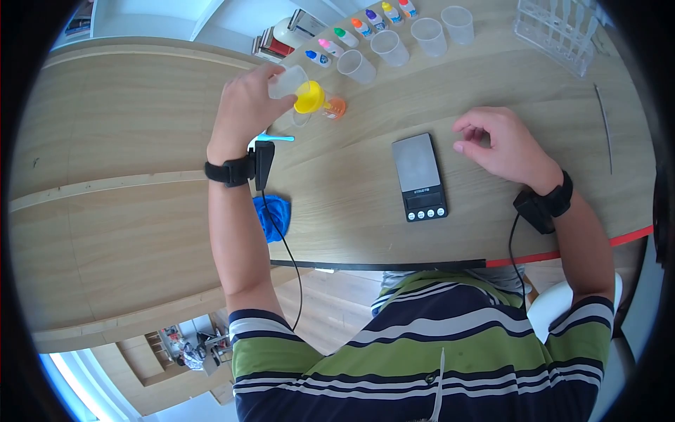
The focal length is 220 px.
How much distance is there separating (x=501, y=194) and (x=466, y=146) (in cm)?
9.7

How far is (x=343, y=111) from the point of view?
0.41 meters

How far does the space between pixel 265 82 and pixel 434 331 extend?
400mm

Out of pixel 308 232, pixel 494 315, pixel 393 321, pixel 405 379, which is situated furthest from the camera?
pixel 308 232

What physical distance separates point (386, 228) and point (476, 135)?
228mm

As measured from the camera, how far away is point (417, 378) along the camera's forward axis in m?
0.17

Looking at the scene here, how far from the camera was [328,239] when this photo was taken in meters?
0.48

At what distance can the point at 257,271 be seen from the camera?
306 millimetres

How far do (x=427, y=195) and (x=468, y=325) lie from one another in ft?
0.67

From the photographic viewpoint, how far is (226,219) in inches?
10.30

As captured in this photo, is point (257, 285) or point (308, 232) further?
point (308, 232)

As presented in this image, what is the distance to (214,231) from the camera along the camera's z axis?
0.27m

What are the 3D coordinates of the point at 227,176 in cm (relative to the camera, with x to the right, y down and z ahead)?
(-13.9, -4.7, 23.9)

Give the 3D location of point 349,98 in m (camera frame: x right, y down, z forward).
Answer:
(0.020, -0.235, 0.397)

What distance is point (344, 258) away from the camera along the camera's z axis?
0.46 metres

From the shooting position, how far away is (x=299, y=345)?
28.3cm

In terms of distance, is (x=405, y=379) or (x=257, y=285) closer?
(x=405, y=379)

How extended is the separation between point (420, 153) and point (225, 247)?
1.076 ft

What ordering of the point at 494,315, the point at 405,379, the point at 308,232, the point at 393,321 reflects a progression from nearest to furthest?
the point at 405,379
the point at 494,315
the point at 393,321
the point at 308,232

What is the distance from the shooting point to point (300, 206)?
510mm

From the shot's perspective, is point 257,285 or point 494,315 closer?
point 494,315

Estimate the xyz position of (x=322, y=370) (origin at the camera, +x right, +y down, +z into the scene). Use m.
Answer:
(-0.022, 0.201, 0.224)

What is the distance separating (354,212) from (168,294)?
0.66 metres
